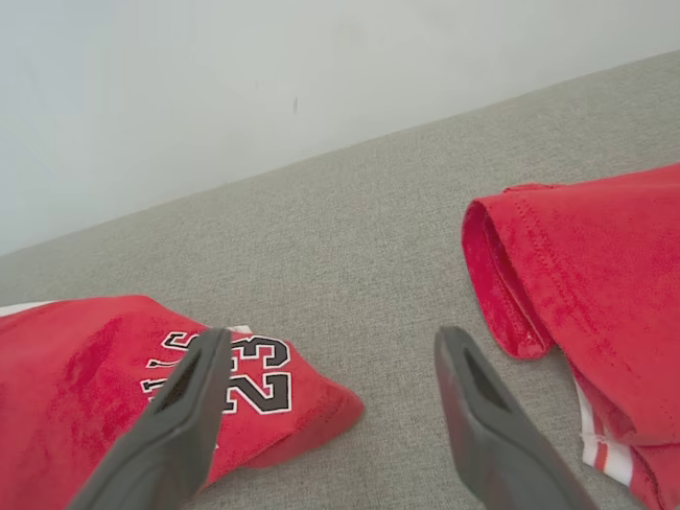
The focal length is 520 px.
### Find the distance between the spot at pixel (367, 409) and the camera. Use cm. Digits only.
23.0

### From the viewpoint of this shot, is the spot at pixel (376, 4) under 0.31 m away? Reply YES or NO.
NO

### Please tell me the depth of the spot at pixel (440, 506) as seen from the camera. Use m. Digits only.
0.193

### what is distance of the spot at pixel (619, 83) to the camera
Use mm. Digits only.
417

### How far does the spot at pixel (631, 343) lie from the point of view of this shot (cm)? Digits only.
18.8

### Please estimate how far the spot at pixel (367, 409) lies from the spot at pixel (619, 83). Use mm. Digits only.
353

